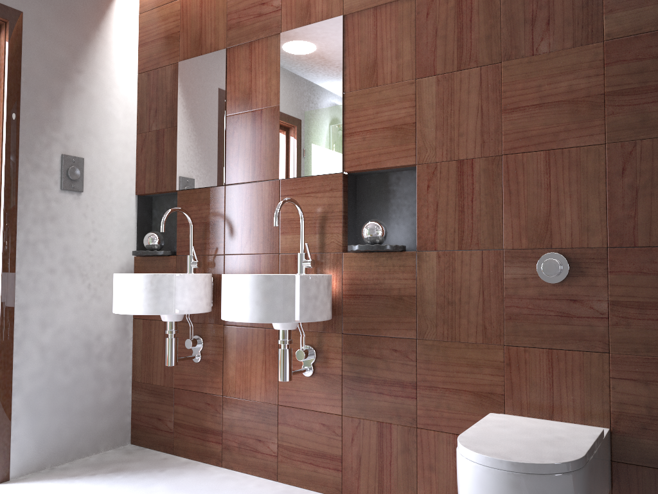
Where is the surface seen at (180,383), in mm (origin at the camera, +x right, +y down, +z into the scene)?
(-705, 647, 2711)

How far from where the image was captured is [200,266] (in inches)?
103

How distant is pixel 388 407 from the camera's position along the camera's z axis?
6.94 feet

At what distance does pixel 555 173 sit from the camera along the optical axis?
1.82 metres

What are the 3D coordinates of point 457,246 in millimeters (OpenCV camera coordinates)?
(448, -3, 1993)

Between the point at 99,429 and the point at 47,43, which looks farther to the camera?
the point at 99,429

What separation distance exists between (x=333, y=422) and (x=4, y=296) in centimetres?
146

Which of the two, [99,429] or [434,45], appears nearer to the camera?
[434,45]

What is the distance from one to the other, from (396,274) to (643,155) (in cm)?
89

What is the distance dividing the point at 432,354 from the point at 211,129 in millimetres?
1454

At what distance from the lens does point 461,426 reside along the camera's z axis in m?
1.96

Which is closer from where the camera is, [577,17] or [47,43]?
[577,17]

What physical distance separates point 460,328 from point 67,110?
2.02m

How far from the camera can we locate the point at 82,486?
2.32m

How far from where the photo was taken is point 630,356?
1.68m

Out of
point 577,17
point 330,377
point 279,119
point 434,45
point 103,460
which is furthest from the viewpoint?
point 103,460

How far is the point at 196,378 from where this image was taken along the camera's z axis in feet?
8.71

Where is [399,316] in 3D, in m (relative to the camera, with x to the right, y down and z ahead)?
(0.26, 0.26, 2.10)

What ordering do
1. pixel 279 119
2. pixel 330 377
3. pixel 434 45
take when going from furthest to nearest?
pixel 279 119 → pixel 330 377 → pixel 434 45

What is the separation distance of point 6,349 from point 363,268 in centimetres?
153

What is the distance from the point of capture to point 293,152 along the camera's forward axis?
94.3 inches

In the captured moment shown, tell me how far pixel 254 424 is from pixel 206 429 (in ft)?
0.96

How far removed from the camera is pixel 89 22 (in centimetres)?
275
